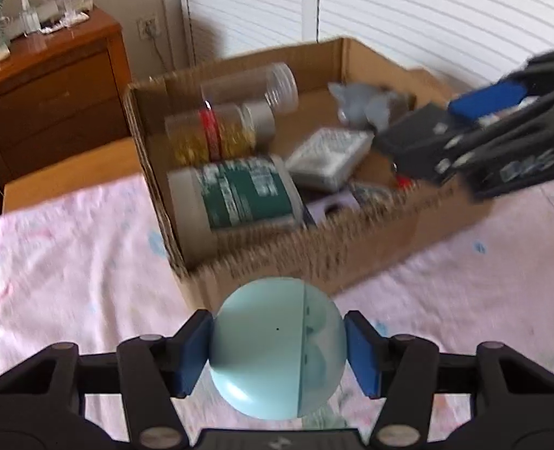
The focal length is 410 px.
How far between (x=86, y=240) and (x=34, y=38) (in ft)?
3.045

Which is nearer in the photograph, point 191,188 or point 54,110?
point 191,188

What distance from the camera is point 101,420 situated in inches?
8.40

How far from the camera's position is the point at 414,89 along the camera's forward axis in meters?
0.344

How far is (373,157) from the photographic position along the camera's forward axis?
0.354 metres

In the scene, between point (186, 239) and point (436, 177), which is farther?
point (186, 239)

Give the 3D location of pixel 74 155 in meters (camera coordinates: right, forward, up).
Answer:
(-0.582, 1.047, 0.198)

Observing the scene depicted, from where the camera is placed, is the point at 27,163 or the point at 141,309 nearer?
the point at 141,309

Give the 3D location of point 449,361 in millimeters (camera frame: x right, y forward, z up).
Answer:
(44, 93, -35)

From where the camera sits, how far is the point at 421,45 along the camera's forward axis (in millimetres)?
586

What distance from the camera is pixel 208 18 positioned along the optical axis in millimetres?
1191

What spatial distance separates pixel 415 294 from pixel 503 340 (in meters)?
0.073

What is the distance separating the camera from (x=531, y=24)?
1.341ft

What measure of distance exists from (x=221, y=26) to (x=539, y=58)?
3.746ft

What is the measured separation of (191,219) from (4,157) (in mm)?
957

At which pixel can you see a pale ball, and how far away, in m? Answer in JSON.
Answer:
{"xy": [276, 355], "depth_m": 0.128}

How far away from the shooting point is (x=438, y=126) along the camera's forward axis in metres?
0.225

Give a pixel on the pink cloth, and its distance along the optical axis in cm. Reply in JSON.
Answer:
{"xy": [78, 261], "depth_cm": 30.0}

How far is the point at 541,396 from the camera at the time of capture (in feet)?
0.206
